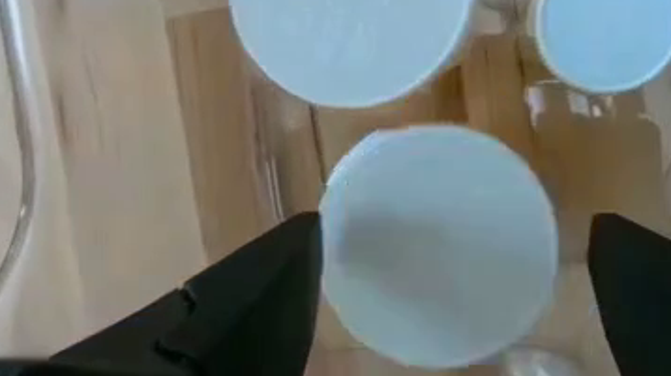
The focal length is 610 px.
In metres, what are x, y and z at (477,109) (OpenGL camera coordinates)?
(0.040, 0.022, -0.169)

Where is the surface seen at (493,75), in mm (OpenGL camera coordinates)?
(45, 32, -167)

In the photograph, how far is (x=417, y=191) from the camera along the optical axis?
10.0 centimetres

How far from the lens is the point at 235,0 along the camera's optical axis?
0.107m

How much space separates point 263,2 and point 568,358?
13.5 cm

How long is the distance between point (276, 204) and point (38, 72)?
3.38 inches

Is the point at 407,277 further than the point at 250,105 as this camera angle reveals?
No

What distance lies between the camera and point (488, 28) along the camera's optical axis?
0.165 metres

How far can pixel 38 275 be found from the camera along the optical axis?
21.0 cm

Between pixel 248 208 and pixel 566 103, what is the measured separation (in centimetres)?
9.9

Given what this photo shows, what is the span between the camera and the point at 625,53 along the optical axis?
98 millimetres

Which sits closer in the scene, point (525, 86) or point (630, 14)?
point (630, 14)

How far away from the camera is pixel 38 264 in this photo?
0.209m

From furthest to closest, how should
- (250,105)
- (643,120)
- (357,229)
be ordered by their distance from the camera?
(250,105) → (643,120) → (357,229)

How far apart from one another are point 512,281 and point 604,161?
0.085 meters

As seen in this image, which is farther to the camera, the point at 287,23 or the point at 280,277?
the point at 287,23

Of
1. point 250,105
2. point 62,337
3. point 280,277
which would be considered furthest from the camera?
point 62,337

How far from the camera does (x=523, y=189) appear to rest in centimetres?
9.6

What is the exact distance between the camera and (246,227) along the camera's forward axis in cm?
19.1

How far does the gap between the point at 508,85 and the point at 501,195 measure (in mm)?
79

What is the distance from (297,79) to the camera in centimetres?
10.7

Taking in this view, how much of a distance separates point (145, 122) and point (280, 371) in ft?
0.418

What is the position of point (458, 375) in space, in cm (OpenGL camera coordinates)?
(3.7, -5.6, -18.3)
